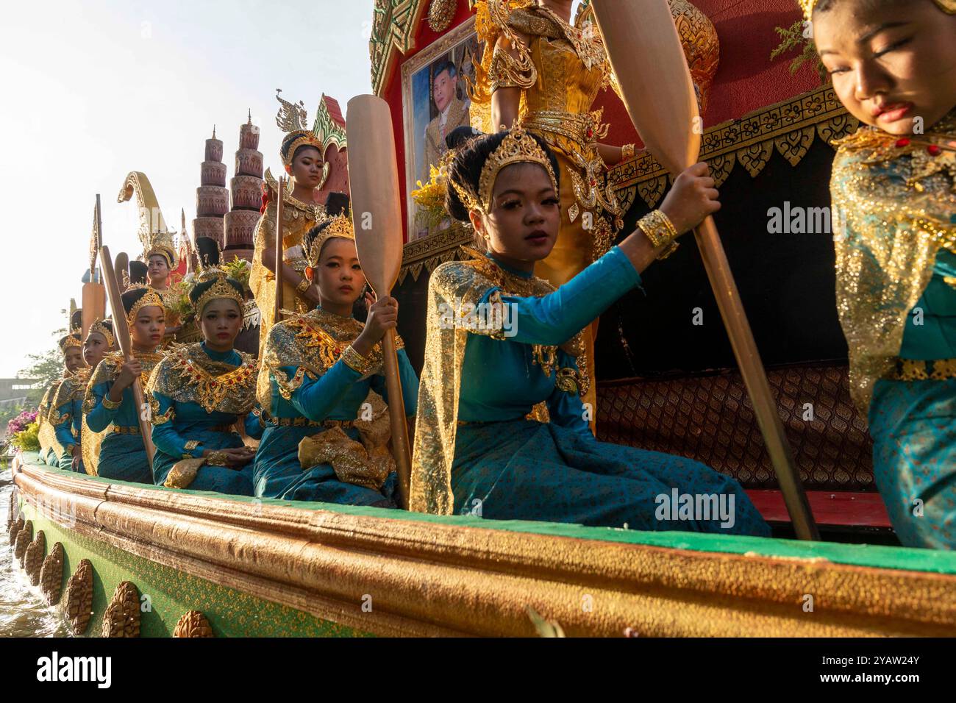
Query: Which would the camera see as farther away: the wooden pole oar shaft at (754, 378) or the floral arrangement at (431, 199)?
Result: The floral arrangement
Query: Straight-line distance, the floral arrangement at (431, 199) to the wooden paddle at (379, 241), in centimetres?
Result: Approx. 126.8 centimetres
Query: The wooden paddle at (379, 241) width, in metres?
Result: Approx. 0.137 metres
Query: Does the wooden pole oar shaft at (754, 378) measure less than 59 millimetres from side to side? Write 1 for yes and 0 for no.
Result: 1
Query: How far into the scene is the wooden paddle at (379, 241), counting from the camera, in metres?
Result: Approx. 2.880 metres
